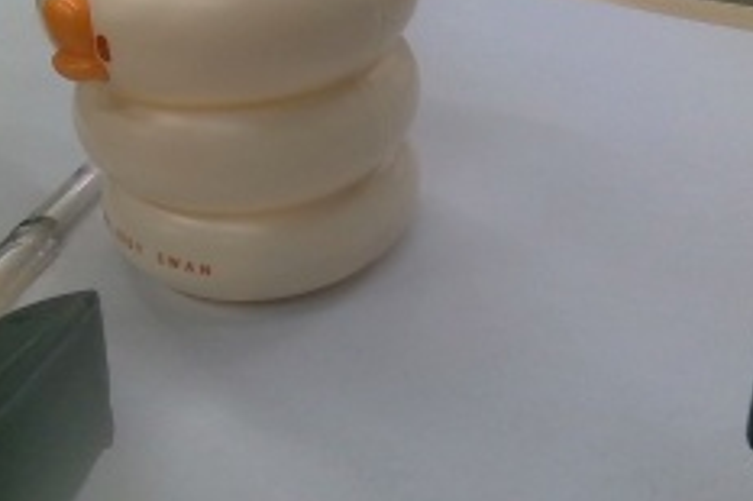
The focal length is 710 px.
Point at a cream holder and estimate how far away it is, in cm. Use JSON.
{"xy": [234, 56], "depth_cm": 16.0}
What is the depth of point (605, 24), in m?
0.369
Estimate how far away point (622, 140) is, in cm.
27.8
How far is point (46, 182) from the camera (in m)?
0.274
